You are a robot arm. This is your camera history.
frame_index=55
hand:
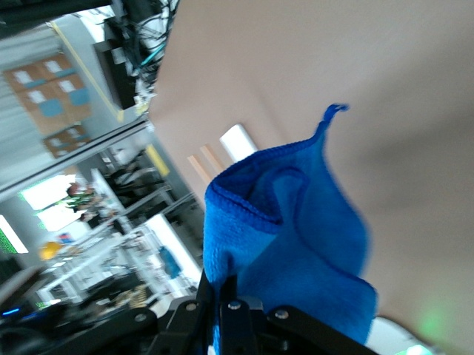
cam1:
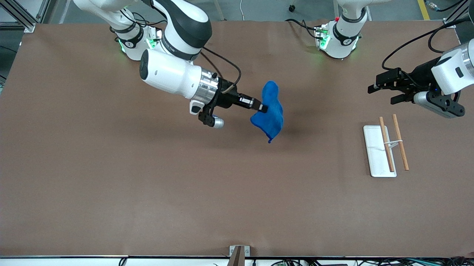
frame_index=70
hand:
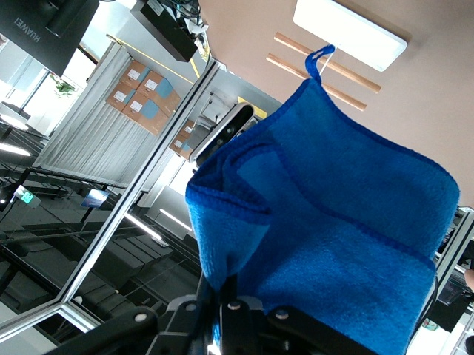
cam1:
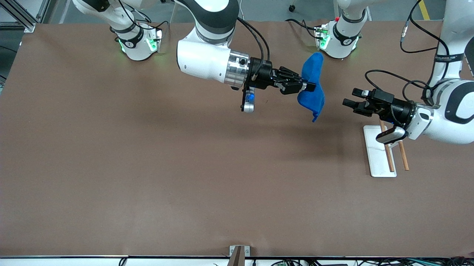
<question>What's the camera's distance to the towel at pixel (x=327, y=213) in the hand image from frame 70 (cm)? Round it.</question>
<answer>18cm</answer>
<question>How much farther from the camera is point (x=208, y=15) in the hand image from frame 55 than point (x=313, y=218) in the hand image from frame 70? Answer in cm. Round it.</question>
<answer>46cm</answer>
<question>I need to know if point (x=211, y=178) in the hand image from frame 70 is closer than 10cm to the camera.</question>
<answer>no</answer>
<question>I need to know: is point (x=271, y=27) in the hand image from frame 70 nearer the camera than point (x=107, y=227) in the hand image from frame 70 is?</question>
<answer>yes</answer>
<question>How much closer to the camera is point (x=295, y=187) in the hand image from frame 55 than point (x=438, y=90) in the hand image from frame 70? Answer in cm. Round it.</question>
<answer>43cm</answer>
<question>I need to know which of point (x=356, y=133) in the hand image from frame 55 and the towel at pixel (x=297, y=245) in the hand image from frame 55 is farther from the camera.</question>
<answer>point (x=356, y=133) in the hand image from frame 55</answer>
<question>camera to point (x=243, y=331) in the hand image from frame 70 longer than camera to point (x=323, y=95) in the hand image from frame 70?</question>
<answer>no</answer>
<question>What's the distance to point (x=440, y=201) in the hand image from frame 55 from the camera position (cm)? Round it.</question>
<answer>44cm</answer>
